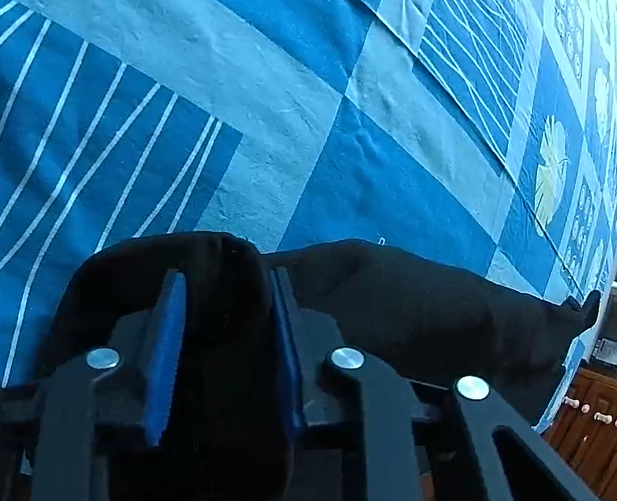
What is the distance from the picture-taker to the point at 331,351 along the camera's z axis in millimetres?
84

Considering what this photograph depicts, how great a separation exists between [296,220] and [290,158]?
0.03 meters

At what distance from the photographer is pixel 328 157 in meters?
0.20

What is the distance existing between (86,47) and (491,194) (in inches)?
11.97

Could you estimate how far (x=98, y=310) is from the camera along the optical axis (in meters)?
0.14

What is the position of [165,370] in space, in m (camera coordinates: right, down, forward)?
(-0.028, 0.025, 0.079)

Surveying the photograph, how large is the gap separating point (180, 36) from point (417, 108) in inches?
5.95

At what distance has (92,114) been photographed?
12.7 cm

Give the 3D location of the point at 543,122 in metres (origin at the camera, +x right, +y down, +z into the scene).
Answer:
(0.259, -0.121, 0.379)

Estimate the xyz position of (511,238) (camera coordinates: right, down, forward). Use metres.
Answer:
(0.195, -0.004, 0.364)

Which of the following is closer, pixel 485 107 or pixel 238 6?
pixel 238 6

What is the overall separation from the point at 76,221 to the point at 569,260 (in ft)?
2.12

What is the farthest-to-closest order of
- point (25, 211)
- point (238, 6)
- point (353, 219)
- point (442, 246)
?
point (442, 246), point (353, 219), point (238, 6), point (25, 211)

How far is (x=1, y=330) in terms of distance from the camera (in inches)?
4.87

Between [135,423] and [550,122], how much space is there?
1.571 feet

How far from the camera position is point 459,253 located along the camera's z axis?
0.30 m

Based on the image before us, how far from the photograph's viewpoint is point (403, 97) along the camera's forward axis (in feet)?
0.74

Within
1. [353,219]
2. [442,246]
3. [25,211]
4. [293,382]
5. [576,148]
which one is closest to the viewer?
[293,382]

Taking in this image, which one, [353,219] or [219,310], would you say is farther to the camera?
[353,219]

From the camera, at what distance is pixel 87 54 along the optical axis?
12.0 cm

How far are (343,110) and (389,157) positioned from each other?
0.04 metres

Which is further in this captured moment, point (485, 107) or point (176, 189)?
point (485, 107)

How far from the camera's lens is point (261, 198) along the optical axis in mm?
181
